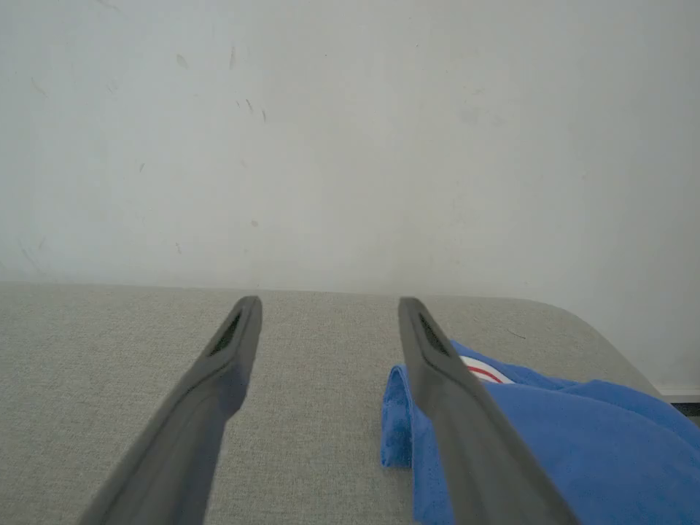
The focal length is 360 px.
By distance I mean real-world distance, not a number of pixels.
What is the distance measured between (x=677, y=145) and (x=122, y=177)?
778 mm

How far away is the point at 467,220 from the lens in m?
0.542

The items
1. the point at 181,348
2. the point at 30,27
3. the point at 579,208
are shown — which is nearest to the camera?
the point at 181,348

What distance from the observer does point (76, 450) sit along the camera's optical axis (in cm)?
22.8

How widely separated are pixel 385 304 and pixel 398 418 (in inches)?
7.92

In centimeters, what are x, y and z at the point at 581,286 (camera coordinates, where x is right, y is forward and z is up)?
(37.8, 60.2, -4.0)

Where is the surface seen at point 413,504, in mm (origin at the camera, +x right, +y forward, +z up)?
(38, 215, -145)

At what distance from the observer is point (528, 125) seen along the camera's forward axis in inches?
18.83

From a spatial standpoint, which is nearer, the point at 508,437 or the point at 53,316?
the point at 508,437

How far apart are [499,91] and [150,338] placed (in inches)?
19.51

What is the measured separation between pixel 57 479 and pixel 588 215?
2.175 ft

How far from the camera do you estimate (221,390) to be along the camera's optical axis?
7.9cm

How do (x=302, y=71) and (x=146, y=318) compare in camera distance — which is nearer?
(x=146, y=318)

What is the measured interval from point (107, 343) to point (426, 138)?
0.439 meters

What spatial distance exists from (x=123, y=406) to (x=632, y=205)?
674 mm

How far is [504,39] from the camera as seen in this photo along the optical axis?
0.430m

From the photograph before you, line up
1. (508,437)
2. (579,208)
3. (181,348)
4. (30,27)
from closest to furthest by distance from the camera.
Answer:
(508,437) < (181,348) < (30,27) < (579,208)

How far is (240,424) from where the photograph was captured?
260 millimetres

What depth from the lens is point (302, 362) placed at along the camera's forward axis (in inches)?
12.84

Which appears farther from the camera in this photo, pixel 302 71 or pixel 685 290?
pixel 685 290

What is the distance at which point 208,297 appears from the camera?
0.422 metres

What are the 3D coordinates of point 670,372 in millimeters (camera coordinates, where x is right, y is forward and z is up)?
(615, 699, -211)

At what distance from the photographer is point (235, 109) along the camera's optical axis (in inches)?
18.03
